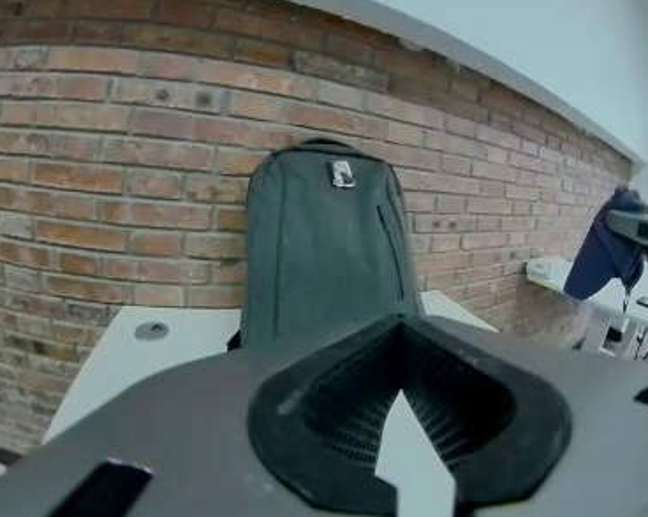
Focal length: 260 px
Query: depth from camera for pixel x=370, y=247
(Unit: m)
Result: 0.416 m
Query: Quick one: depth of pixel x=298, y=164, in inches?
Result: 18.6 in
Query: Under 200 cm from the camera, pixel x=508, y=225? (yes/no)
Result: yes
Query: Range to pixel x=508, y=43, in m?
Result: 0.402 m
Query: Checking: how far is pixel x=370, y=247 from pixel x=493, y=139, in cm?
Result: 60.9 cm
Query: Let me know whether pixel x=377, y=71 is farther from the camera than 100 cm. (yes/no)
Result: no
